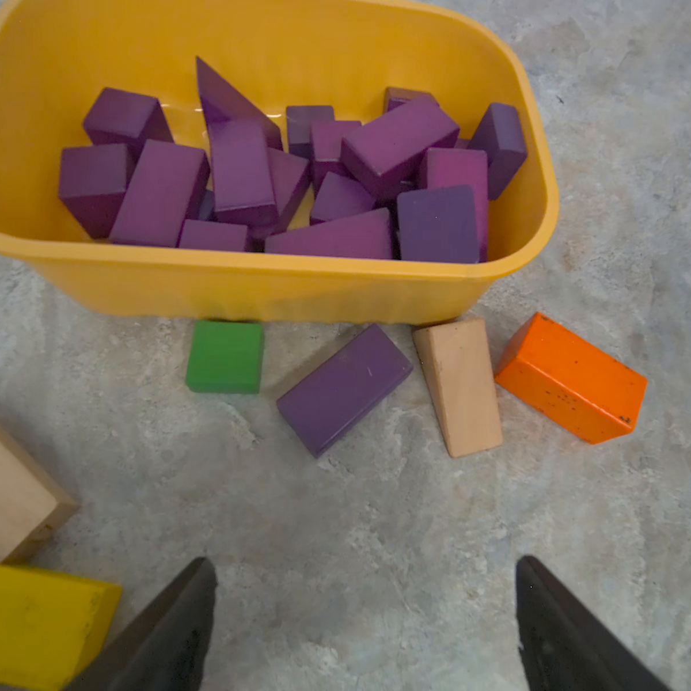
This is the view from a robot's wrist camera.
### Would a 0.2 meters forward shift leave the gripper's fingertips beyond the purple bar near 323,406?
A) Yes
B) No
A

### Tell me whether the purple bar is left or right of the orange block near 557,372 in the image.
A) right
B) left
B

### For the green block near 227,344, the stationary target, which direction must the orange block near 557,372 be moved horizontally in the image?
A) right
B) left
B

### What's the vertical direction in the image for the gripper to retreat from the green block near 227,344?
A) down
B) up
A

